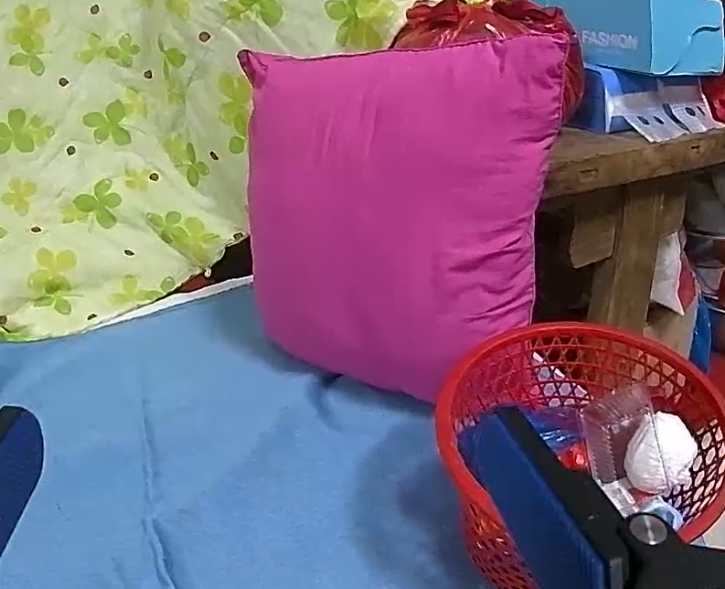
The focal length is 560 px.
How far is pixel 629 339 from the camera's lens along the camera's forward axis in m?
0.460

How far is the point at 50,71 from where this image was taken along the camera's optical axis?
93.2cm

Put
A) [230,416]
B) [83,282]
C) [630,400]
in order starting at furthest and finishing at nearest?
[83,282]
[230,416]
[630,400]

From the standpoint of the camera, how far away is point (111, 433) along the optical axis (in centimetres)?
59.7

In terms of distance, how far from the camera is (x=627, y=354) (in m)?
0.465

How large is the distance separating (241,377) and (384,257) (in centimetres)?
27.6

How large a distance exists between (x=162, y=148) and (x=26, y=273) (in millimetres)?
364

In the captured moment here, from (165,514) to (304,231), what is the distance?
319 mm

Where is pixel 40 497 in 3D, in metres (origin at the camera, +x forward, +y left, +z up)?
(0.500, 0.332, -0.227)

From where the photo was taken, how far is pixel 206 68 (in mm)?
864

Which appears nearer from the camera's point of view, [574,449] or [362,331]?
[574,449]

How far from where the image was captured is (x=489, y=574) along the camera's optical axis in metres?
0.400

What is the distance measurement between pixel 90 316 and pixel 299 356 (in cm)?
46.8

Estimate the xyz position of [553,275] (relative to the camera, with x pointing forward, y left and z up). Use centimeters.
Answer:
(82.5, -29.4, 2.5)

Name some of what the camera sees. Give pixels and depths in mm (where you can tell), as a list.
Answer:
- red plastic mesh basket (706, 406)
- blue blanket (166, 497): 498 mm

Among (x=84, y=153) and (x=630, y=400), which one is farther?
(x=84, y=153)

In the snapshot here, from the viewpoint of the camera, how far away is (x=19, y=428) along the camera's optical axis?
3.94 inches

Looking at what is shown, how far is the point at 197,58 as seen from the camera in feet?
2.815
